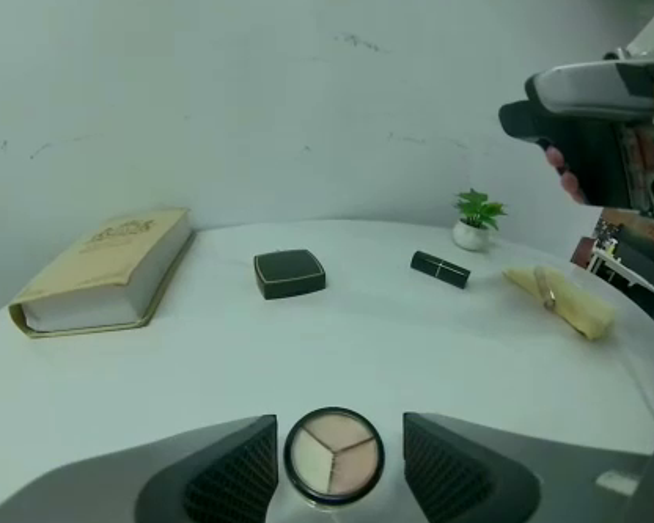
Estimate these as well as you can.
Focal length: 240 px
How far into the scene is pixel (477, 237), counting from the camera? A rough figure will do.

36 centimetres.

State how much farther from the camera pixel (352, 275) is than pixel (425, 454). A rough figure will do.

21 centimetres.

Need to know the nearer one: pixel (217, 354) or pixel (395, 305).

Pixel (217, 354).

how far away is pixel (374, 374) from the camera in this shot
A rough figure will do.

15 centimetres.

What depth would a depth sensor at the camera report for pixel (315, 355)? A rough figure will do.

17 centimetres.

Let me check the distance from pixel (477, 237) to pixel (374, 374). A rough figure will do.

32 centimetres.

